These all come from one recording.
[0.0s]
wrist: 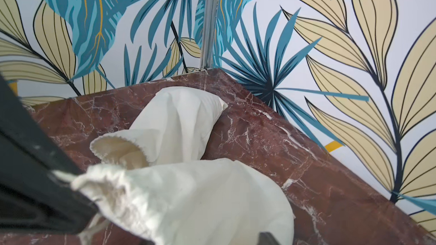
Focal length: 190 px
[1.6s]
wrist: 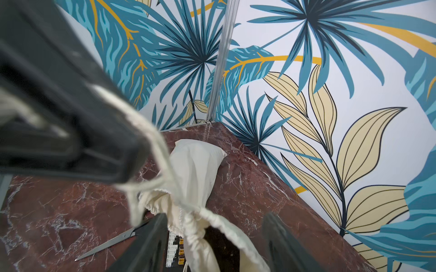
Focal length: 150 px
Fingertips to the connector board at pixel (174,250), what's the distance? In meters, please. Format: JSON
{"estimate_m": 0.293}
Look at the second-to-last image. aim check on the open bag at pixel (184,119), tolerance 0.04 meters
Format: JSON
{"estimate": false}
